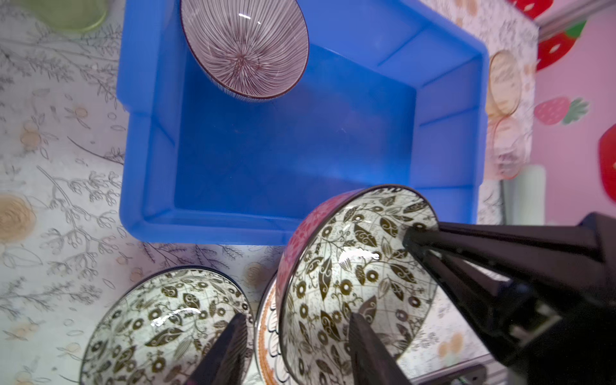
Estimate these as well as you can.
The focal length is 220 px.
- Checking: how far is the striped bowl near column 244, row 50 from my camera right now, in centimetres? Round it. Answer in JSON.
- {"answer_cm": 23}
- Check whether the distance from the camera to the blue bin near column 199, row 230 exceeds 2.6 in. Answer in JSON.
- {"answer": true}
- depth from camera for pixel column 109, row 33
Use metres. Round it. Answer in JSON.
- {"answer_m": 0.21}
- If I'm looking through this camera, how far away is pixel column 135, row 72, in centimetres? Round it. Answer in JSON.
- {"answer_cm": 13}
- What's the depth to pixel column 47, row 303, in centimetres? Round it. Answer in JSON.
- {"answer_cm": 19}
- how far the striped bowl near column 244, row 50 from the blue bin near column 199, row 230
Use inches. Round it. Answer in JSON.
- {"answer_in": 7}
